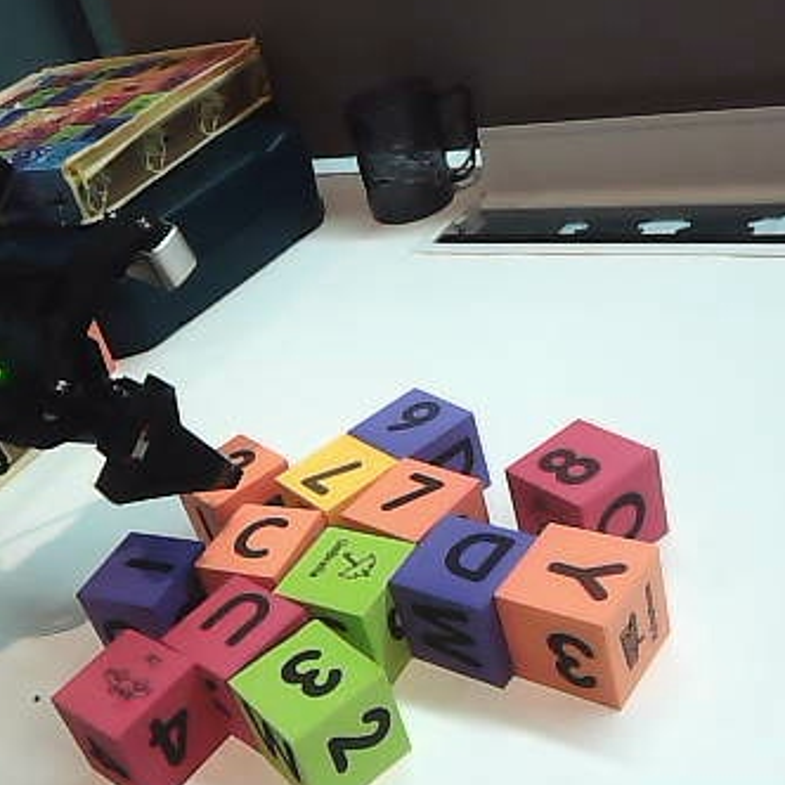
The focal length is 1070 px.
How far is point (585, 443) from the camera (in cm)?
52.1
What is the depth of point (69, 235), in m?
0.884
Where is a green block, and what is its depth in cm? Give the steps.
Location: (318, 698)
Endpoints: (273, 648), (374, 777)
Apparent size = sqrt((374 - 273)^2 + (777 - 648)^2) = 164 px
Actual size: about 6.9 cm
Depth = focal length * actual size / apparent size = 1070 * 6.9 / 164 = 45.0 cm
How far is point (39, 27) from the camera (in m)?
3.398
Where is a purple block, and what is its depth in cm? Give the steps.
Location: (443, 587)
Endpoints: (445, 666), (469, 519)
Apparent size = sqrt((469 - 445)^2 + (666 - 519)^2) = 149 px
Actual size: about 6.8 cm
Depth = focal length * actual size / apparent size = 1070 * 6.8 / 149 = 48.8 cm
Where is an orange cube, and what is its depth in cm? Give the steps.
Location: (580, 604)
Endpoints: (504, 583), (666, 637)
Apparent size = sqrt((666 - 504)^2 + (637 - 583)^2) = 171 px
Actual size: about 7.5 cm
Depth = focal length * actual size / apparent size = 1070 * 7.5 / 171 = 46.9 cm
